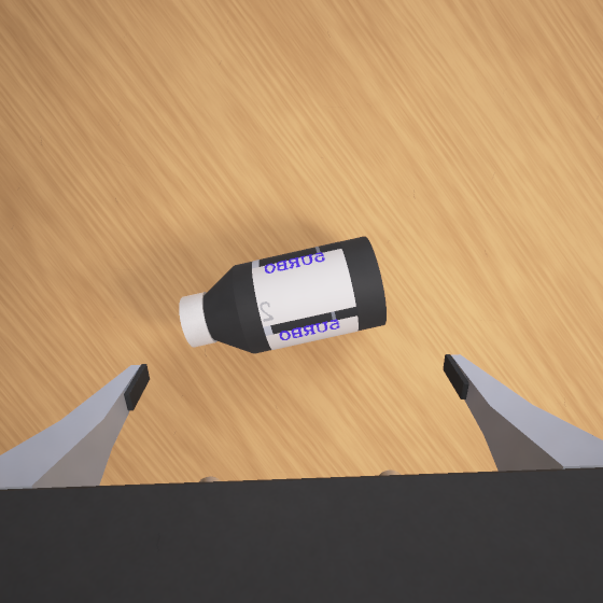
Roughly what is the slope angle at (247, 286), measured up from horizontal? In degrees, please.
29°
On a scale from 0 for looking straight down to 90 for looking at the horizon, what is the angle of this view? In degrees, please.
4°
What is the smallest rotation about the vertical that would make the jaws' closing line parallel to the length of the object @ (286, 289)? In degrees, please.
11°
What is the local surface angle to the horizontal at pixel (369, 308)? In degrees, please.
29°
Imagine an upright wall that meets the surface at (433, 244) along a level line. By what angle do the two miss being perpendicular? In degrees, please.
0°
